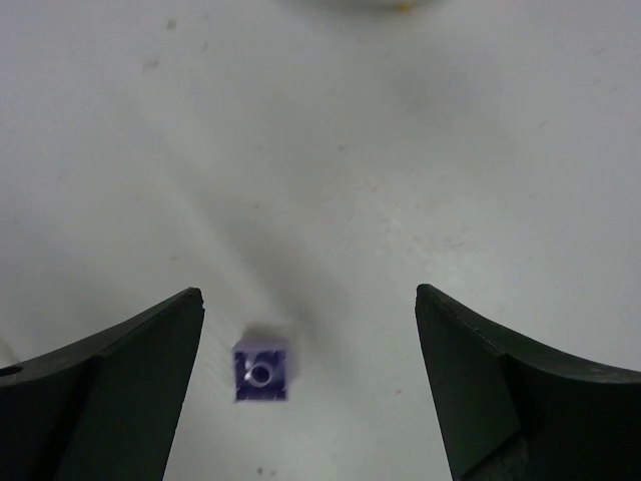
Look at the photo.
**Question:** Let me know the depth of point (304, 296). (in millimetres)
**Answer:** 249 mm

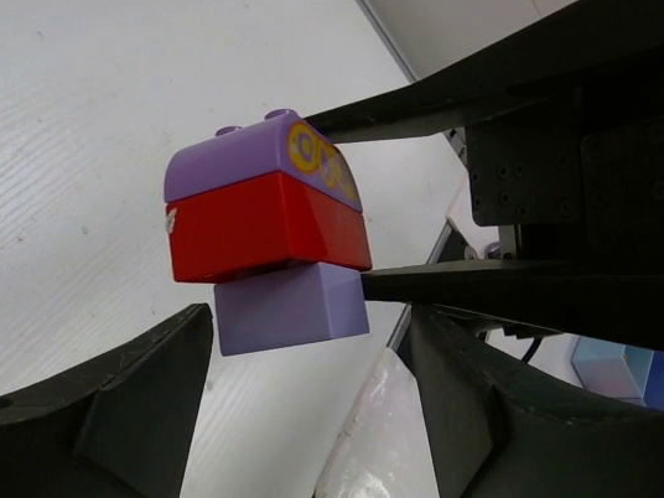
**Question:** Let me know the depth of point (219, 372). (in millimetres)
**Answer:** 324 mm

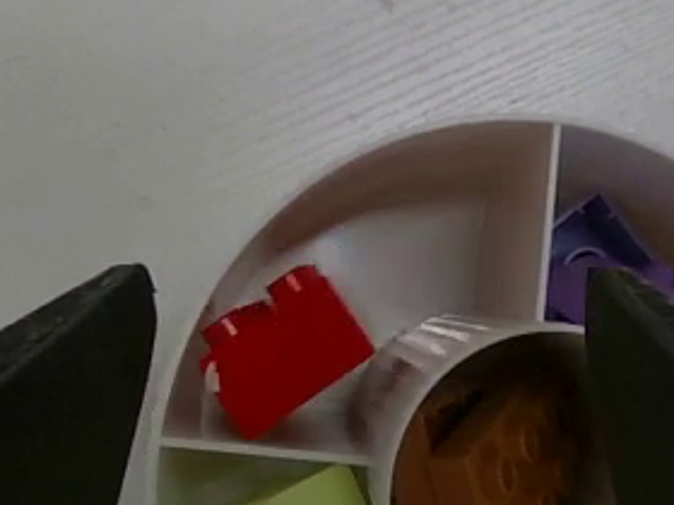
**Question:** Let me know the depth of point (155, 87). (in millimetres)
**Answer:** 288 mm

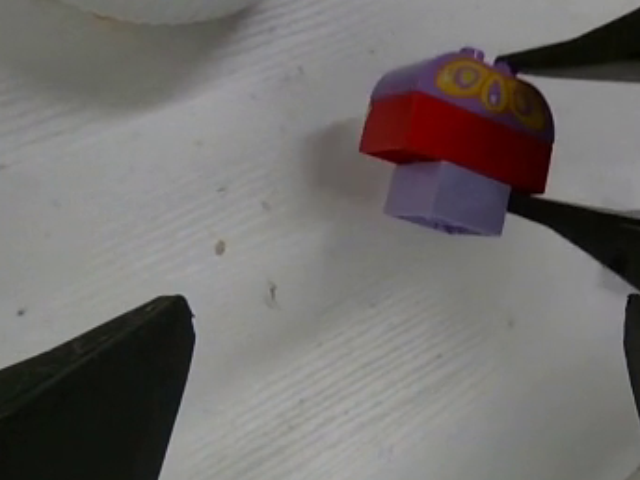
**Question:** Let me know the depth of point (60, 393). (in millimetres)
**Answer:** 107 mm

